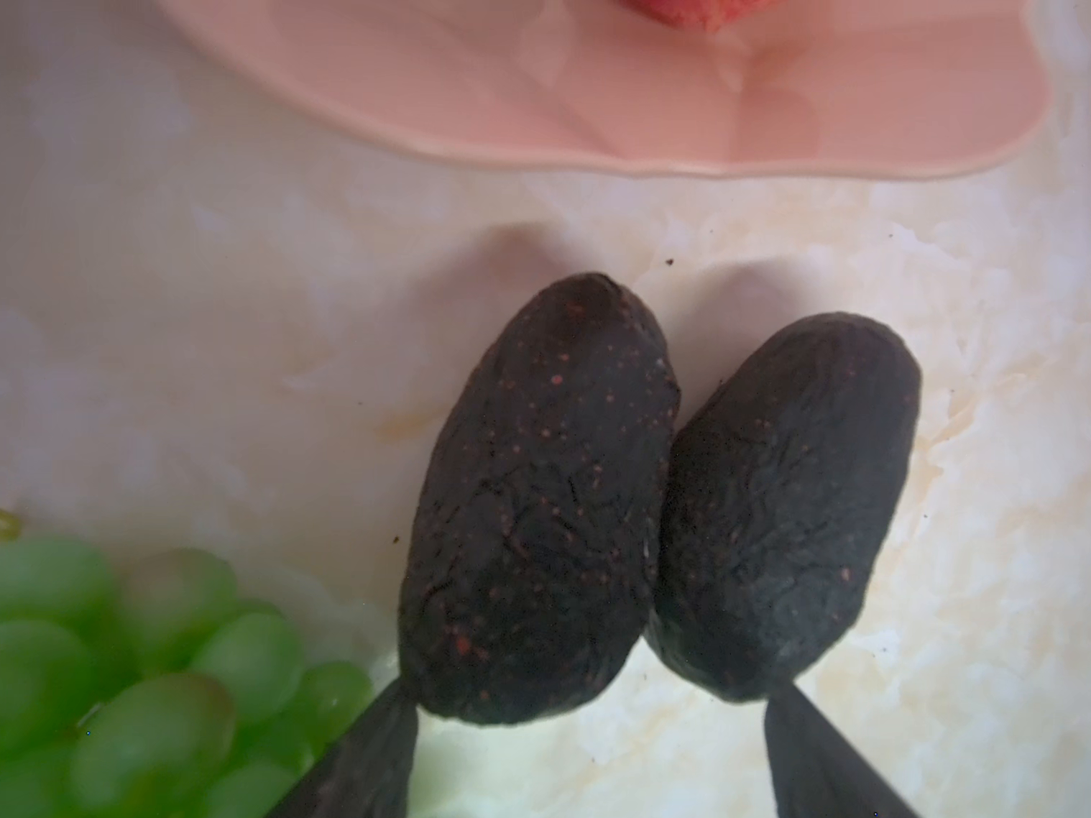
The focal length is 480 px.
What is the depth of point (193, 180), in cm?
10.2
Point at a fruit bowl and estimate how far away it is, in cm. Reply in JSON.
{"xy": [894, 88], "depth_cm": 8.6}
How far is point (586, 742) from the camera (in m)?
0.142
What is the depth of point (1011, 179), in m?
0.165
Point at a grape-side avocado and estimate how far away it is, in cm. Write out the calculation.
Position in the image: (793, 451)
Endpoints: (710, 690), (840, 313)
Size in pixels = √((840 − 710)² + (690 − 313)²) = 399 px
Real size ≈ 8.6 cm
Depth = focal length × real size / size in pixels = 480 × 8.6 / 399 = 10.3 cm
